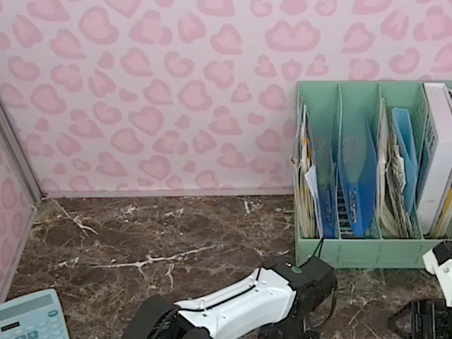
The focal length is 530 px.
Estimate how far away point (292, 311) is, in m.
0.713
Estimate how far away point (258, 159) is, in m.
1.207
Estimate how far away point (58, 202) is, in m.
1.231
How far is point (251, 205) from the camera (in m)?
1.223
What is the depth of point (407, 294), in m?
1.059
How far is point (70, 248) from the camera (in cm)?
114.4
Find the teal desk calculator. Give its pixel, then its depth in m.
(32, 334), 0.982 m
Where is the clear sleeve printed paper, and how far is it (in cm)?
(311, 99), 106.6 cm
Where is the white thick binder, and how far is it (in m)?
(439, 204), 1.063 m
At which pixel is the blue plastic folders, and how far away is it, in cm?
(352, 200), 118.5 cm
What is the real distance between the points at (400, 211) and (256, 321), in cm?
49.6
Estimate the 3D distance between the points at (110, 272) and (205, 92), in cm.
42.0
